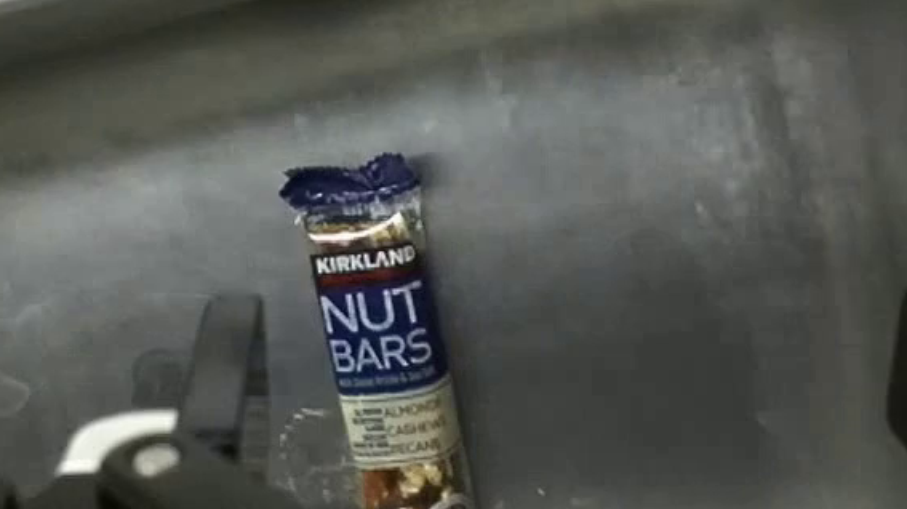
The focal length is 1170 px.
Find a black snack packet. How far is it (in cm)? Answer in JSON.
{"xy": [381, 346], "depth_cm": 34.9}
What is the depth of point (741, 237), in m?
0.339
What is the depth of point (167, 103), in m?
0.362
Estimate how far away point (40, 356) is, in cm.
39.1
